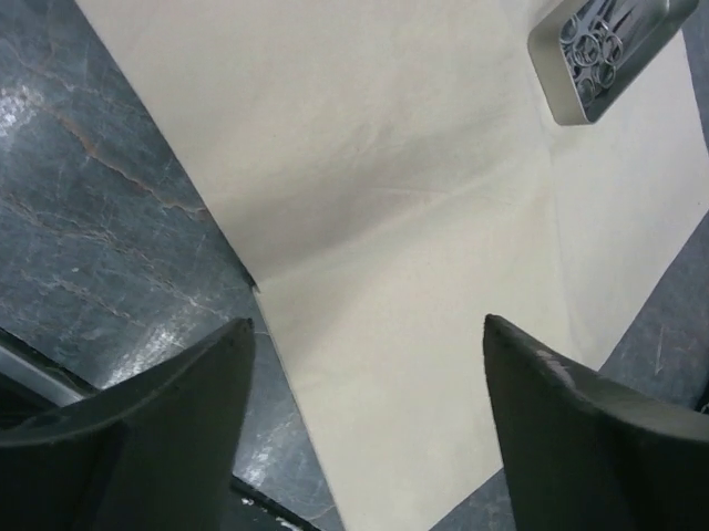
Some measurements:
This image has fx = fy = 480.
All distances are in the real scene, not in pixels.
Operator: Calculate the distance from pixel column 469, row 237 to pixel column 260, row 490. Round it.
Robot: 0.24 metres
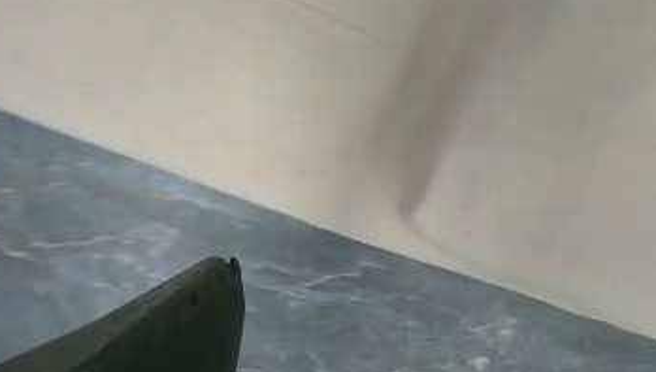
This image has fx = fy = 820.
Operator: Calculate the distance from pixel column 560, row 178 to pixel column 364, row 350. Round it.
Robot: 0.09 metres
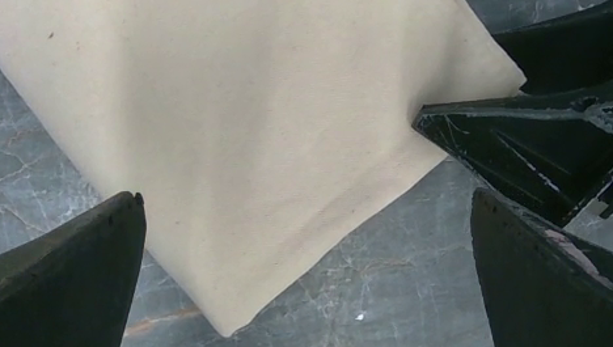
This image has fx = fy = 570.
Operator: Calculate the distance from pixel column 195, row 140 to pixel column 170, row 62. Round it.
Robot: 0.04 metres
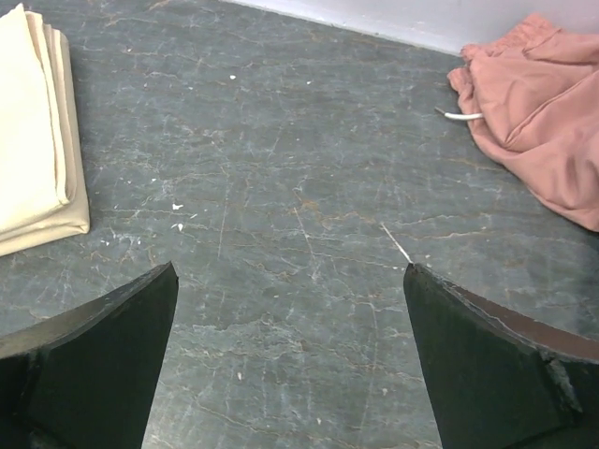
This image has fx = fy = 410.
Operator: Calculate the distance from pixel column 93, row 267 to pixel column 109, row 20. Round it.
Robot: 0.40 metres
